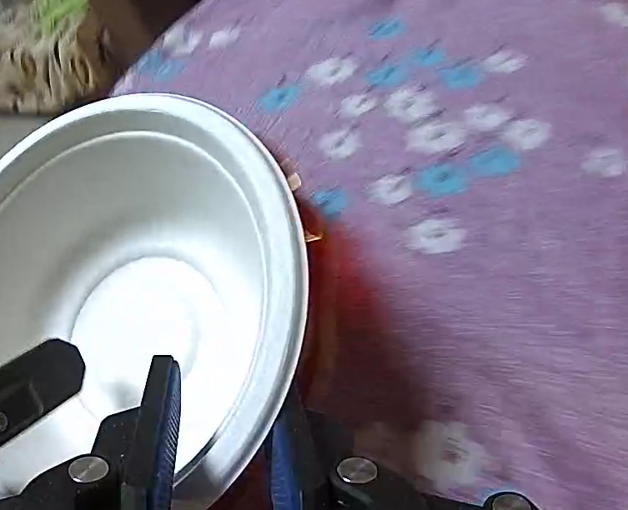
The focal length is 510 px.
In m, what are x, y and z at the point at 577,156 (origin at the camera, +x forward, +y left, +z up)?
(0.206, -0.121, 0.042)

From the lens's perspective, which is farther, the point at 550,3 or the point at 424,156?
the point at 550,3

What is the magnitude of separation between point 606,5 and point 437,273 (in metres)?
0.212

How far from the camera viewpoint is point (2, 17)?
1.858 metres

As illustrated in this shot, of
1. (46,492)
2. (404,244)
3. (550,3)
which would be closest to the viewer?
(46,492)

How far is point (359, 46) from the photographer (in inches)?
11.29

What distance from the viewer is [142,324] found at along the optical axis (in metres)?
0.158

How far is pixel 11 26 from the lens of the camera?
1717 millimetres

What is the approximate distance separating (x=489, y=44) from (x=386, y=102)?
7.4 centimetres

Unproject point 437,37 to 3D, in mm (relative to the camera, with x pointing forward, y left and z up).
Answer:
(274, -76, 124)

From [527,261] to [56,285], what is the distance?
175mm

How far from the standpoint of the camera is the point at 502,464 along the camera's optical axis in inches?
5.95

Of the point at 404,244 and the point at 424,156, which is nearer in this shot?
the point at 404,244

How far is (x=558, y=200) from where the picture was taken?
0.198 meters

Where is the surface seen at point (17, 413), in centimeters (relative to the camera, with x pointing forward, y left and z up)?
(11.1, 7.5, -4.2)

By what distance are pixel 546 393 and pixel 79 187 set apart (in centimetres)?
17.2

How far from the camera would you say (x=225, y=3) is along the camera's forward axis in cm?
34.2

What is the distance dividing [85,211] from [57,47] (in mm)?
1619

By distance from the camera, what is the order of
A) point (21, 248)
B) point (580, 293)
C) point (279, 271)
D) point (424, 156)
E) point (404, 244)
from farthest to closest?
point (424, 156) → point (404, 244) → point (580, 293) → point (21, 248) → point (279, 271)

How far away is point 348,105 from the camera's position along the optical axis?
26.3 cm

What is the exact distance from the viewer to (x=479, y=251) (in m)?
0.197

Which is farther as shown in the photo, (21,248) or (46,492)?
(21,248)

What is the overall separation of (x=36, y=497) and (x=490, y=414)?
0.469 ft
